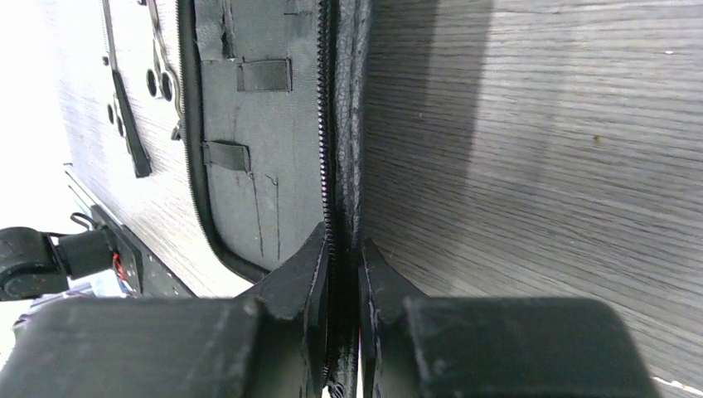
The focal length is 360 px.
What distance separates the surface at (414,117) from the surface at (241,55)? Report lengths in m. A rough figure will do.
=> Roughly 0.11 m.
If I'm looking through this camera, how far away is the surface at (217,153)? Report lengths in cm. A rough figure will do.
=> Close to 23 cm.
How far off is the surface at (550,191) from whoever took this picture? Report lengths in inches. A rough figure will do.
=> That's 5 in.
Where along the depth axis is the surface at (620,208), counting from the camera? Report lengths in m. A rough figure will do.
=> Looks like 0.11 m.
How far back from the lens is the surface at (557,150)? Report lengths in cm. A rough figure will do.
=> Roughly 11 cm.
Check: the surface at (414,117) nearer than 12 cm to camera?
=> no
